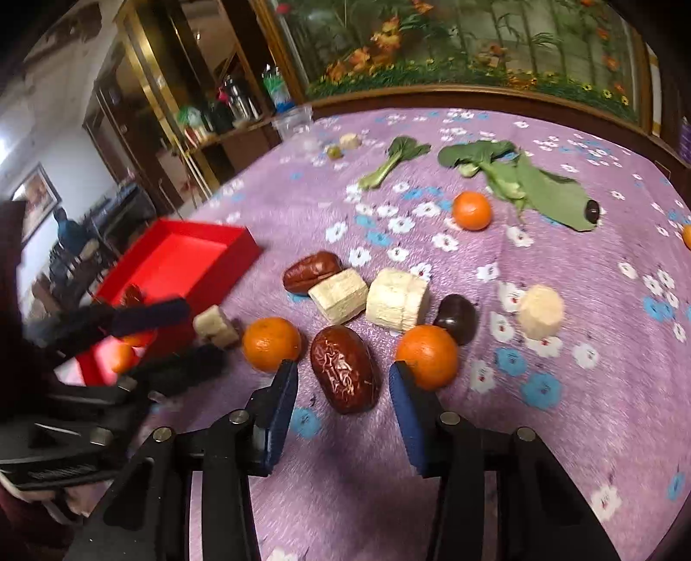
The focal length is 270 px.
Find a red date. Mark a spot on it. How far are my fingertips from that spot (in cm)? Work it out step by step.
Where the fingertips would meet: pixel (343, 371), depth ≈ 12.9 cm
Red date: pixel (346, 374), depth ≈ 12.6 cm
Ahead = object depth - fingertip depth = 12.6 - 12.9 = -0.3 cm
Right of the fingertips ≈ 0.1 cm
Down from the fingertips ≈ 0.1 cm
Distance = sqrt(ahead^2 + right^2 + down^2) = sqrt((-0.3)^2 + 0.1^2 + 0.1^2) = 0.3 cm
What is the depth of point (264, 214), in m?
0.313
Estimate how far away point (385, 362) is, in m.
0.149
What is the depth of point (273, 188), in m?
0.363
